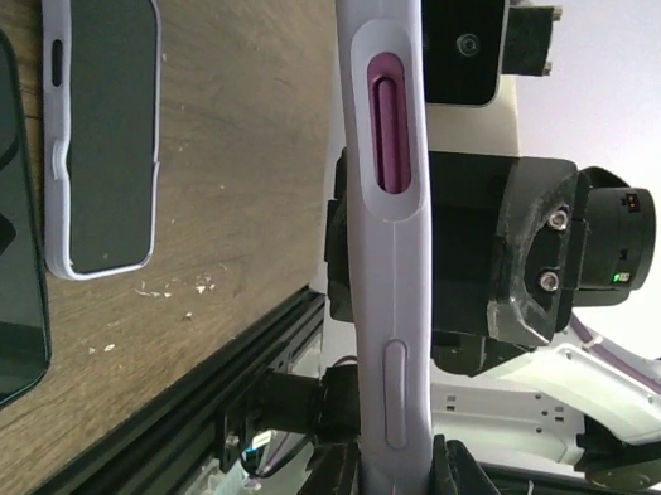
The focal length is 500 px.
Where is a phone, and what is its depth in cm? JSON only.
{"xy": [15, 301], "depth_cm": 20.5}
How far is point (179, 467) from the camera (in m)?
0.389
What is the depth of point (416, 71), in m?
0.071
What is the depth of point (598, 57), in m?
0.721
